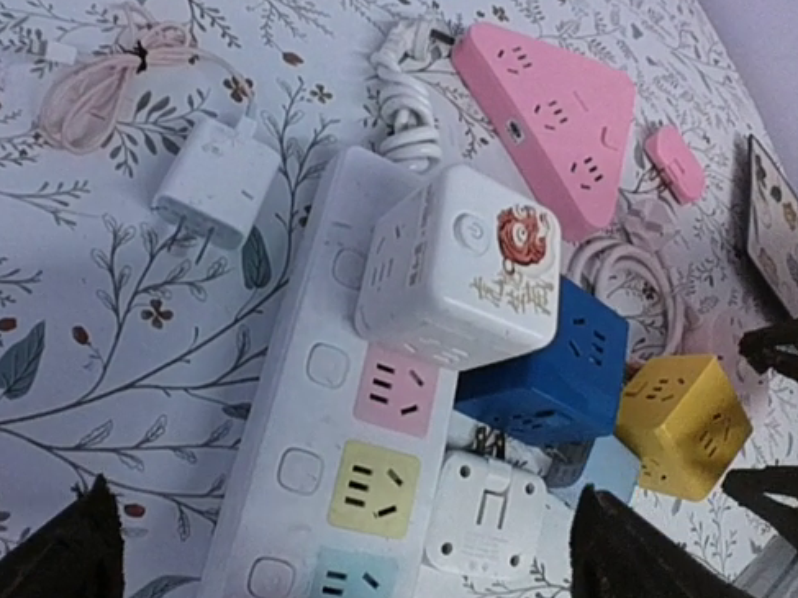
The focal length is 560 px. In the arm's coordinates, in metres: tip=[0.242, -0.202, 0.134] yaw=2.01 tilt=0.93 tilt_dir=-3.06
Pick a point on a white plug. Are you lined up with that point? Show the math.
White plug: at (217, 181)
Going straight down, the gripper lands at: (221, 498)
Gap right in the picture ≈ -0.012 m
Gap up in the picture ≈ 0.123 m
Picture right, in the arm's axes = (cos(yaw), sin(yaw)) = (cos(2.01), sin(2.01)) = (-0.425, 0.905)
Picture up, in the arm's axes = (-sin(yaw), cos(yaw)) = (-0.905, -0.425)
Move = gap right × picture right + gap up × picture up = -0.012 × (-0.425, 0.905) + 0.123 × (-0.905, -0.425) = (-0.106, -0.063) m
Target = tip + move = (0.242, -0.202) + (-0.106, -0.063) = (0.136, -0.265) m
Length of the move = √((-0.106)² + (-0.063)²) = 0.123 m
Lined up (within 0.02 m)? 0.123 ≥ 0.02, so no
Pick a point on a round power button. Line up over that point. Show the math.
Round power button: at (469, 228)
Going straight down, the gripper lands at: (221, 498)
Gap right in the picture ≈ 0.060 m
Gap up in the picture ≈ 0.087 m
Picture right, in the arm's axes = (cos(yaw), sin(yaw)) = (cos(2.01), sin(2.01)) = (-0.425, 0.905)
Picture up, in the arm's axes = (-sin(yaw), cos(yaw)) = (-0.905, -0.425)
Move = gap right × picture right + gap up × picture up = 0.060 × (-0.425, 0.905) + 0.087 × (-0.905, -0.425) = (-0.104, 0.017) m
Target = tip + move = (0.242, -0.202) + (-0.104, 0.017) = (0.138, -0.185) m
Length of the move = √((-0.104)² + 0.017²) = 0.105 m
Lined up before moving (within 0.02 m)? 0.105 ≥ 0.02, so no
